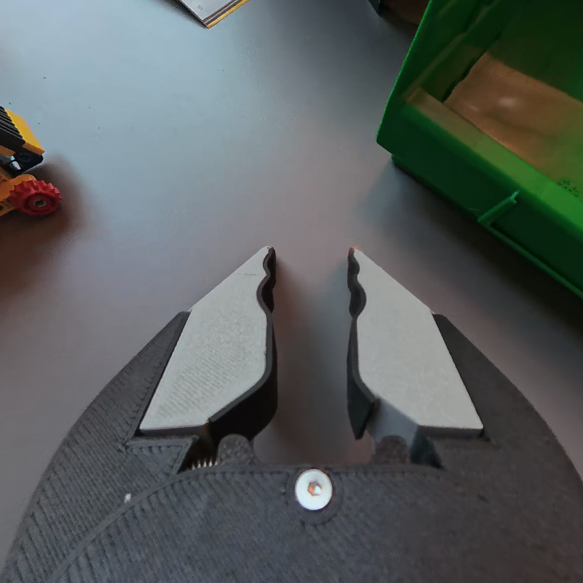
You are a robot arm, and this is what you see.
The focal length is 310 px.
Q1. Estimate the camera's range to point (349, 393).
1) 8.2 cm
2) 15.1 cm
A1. 1

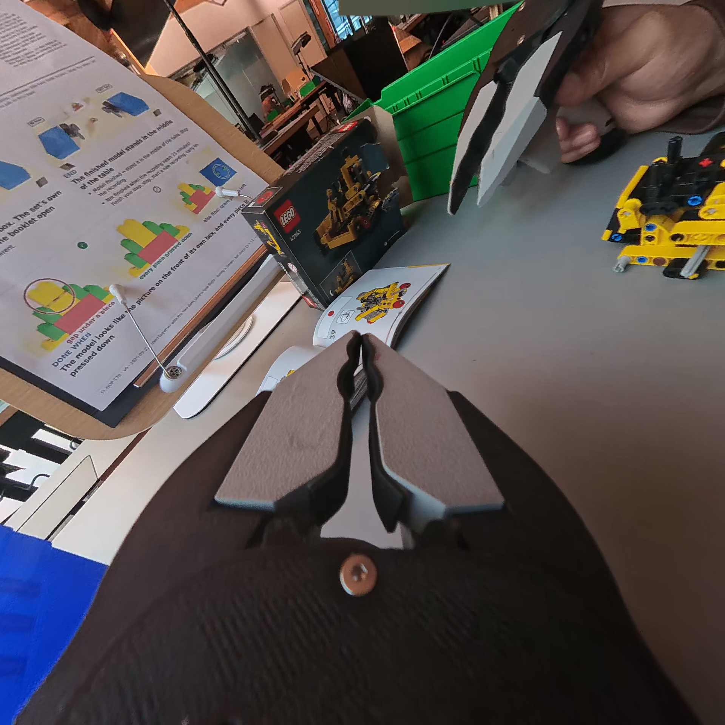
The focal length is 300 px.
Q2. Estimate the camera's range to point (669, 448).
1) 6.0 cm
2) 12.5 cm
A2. 2

